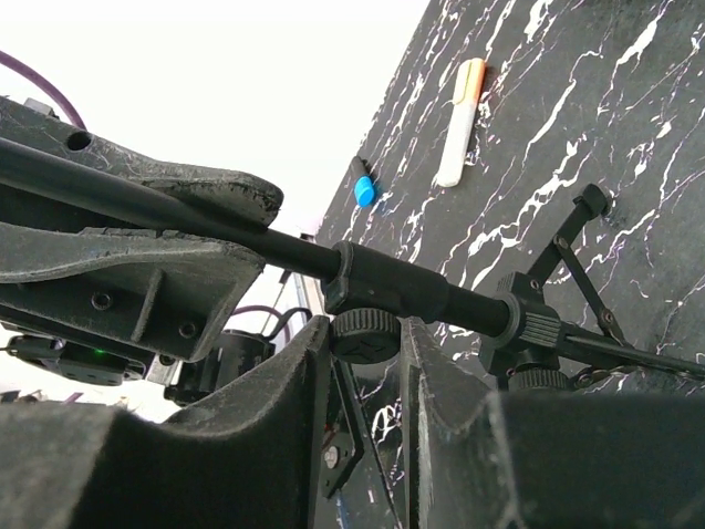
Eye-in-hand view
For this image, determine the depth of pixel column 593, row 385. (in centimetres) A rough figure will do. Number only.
23

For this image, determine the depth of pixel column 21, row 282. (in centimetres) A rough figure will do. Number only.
15

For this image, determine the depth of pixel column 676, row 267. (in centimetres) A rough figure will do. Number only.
21

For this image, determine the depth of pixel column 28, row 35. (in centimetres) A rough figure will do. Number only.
56

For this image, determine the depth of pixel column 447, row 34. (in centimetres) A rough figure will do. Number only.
52

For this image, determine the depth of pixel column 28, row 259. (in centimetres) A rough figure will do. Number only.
15

